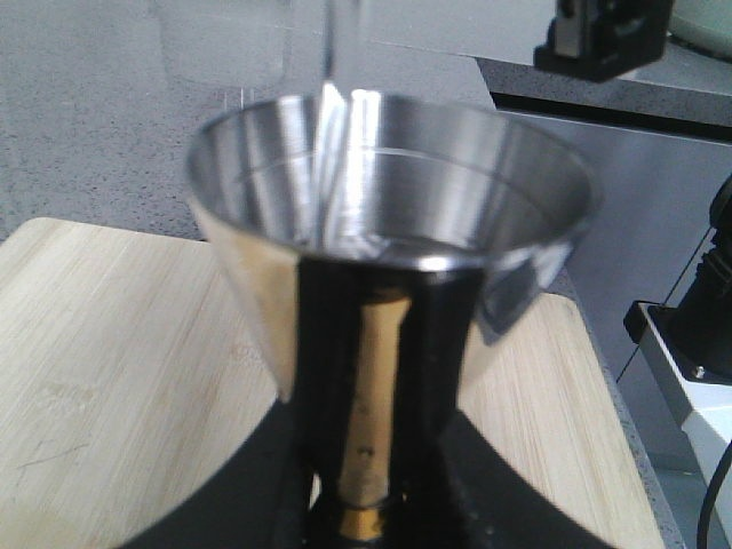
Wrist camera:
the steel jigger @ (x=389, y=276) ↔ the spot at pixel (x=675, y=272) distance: 37.9in.
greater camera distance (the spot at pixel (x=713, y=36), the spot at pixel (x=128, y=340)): The spot at pixel (x=713, y=36).
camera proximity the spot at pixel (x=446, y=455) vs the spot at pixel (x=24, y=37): The spot at pixel (x=446, y=455).
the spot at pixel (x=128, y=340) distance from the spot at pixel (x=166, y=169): 6.9in.
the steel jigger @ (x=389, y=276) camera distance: 2.3in.
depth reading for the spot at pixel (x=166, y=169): 14.8in.
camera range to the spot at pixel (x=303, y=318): 2.6in.
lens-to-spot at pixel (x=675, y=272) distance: 35.1in.
